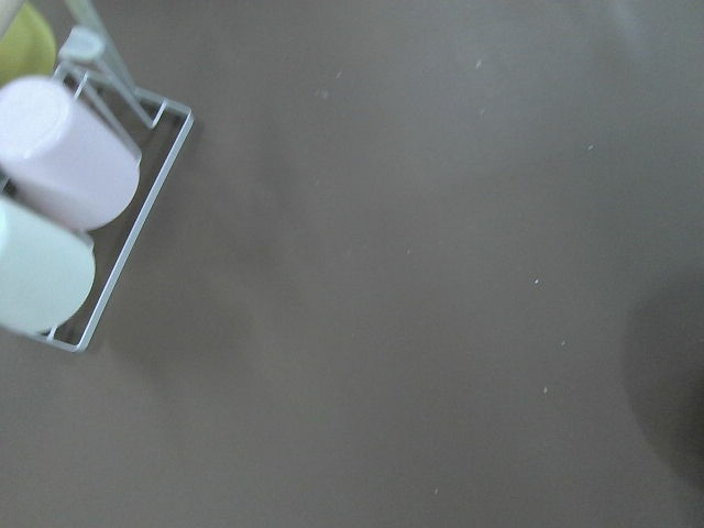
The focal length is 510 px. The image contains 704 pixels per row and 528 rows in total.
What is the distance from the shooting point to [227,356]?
0.444m

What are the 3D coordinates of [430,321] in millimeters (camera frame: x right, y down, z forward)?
(72, 51, 473)

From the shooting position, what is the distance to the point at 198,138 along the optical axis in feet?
1.647

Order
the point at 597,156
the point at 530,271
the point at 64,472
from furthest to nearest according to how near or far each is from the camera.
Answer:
the point at 597,156, the point at 530,271, the point at 64,472

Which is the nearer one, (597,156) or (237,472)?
(237,472)

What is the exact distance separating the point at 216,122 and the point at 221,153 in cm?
3.5

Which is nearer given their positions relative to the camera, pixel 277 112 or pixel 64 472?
pixel 64 472

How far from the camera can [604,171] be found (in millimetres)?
541

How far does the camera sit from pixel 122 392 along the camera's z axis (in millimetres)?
426

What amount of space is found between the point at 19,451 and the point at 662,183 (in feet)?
2.152

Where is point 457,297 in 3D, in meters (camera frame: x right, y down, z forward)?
(0.099, 0.029, 0.482)

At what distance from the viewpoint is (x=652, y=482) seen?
1.476ft

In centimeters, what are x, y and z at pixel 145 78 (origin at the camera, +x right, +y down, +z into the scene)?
(-20.8, -19.0, 51.5)

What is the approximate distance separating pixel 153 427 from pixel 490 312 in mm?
312

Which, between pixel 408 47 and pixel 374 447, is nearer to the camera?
pixel 374 447

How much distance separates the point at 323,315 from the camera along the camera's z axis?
464 millimetres

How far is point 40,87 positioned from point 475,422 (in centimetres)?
41.2

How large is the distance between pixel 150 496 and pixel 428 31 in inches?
21.02

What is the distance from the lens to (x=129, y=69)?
0.515 m

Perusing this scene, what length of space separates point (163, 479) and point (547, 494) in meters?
0.321

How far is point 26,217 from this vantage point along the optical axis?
0.304 metres

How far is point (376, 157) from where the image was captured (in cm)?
51.7

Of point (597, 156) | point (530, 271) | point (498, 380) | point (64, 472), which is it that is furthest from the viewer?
point (597, 156)
